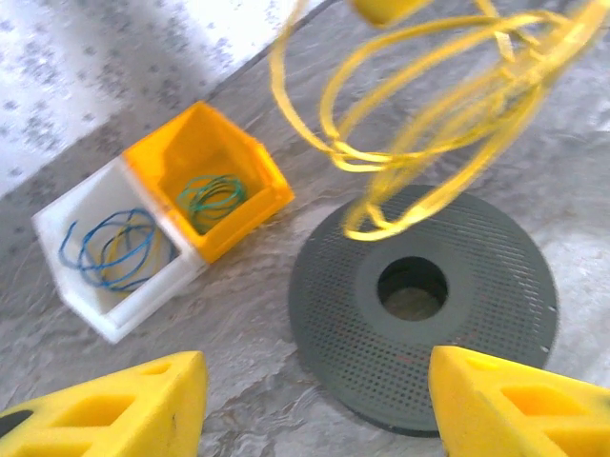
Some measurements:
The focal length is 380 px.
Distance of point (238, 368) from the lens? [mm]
The camera is separated from point (238, 368) by 355mm.
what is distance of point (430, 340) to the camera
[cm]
Point (430, 340) sits 26.5cm from the camera.
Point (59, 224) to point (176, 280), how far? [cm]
The real-world distance between point (59, 224) and point (176, 280) is approximately 17.5cm.
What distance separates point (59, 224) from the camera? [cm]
In camera coordinates, point (59, 224) has a depth of 43.4cm.
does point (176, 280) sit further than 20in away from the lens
no
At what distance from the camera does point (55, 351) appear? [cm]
Along the camera's viewing axis, point (55, 351) is 41.3cm out.
